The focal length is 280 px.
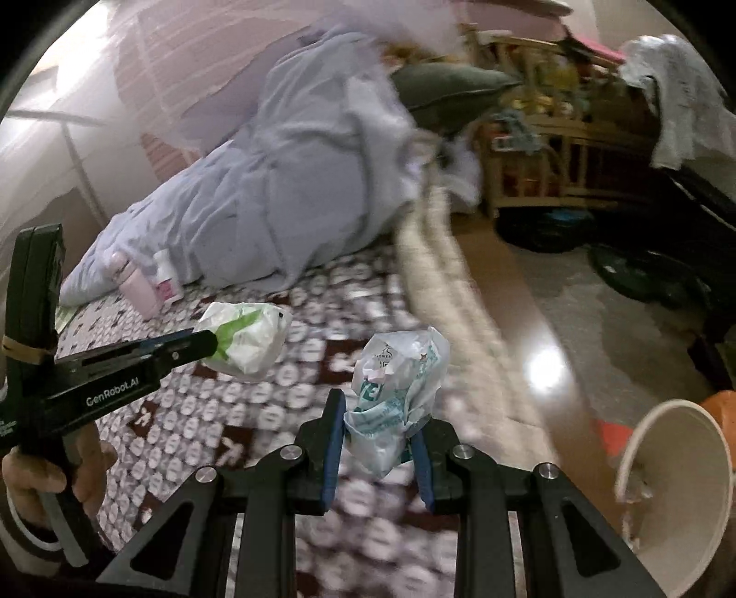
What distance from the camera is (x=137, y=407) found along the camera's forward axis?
11.96 inches

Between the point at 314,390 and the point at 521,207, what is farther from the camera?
the point at 521,207

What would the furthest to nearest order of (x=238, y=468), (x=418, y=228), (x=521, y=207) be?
(x=521, y=207) > (x=418, y=228) > (x=238, y=468)

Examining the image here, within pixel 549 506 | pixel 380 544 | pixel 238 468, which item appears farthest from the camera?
pixel 238 468

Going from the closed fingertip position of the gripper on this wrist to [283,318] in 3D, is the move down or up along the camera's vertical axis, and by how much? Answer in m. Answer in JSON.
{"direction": "up", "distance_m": 0.042}

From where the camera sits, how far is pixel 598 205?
76.8cm

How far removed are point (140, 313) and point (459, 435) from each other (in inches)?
25.29

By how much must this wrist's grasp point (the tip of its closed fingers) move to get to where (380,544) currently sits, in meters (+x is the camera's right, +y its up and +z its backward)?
(0.005, -0.098, -0.009)

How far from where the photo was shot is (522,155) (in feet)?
2.317

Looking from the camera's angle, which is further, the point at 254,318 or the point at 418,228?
the point at 418,228

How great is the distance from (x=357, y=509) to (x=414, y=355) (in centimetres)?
13.8

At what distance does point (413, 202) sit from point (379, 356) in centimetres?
23.4

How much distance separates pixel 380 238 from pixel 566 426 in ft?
0.940

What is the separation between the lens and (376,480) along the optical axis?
178 mm

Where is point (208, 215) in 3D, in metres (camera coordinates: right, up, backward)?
(-0.239, 0.163, -0.348)

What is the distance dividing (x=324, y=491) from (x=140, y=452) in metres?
0.357

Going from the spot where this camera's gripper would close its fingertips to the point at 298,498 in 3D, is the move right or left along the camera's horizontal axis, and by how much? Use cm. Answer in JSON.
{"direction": "left", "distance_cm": 2.0}

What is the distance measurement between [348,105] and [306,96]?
72 millimetres

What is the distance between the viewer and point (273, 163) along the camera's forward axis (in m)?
0.288

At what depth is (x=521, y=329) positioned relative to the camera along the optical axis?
0.233m

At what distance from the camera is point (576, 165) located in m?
0.689

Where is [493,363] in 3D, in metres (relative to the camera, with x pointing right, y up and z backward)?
(0.086, -0.026, -0.184)

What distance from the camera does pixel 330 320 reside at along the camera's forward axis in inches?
12.13

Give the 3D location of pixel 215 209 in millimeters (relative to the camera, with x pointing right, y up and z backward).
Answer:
(-226, 171, -345)

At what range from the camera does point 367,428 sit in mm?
92

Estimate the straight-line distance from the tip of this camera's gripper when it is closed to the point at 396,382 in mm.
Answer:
39

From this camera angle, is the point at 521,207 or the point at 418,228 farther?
the point at 521,207
